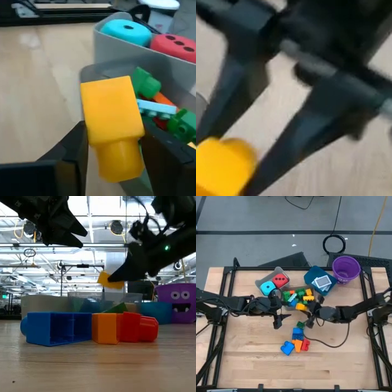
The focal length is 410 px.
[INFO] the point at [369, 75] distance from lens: 8.6 inches
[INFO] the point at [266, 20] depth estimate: 8.6 inches
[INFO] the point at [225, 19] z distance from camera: 8.5 inches
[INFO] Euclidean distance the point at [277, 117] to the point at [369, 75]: 7.4 inches
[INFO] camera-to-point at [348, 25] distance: 8.4 inches
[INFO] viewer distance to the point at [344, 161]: 14.3 inches
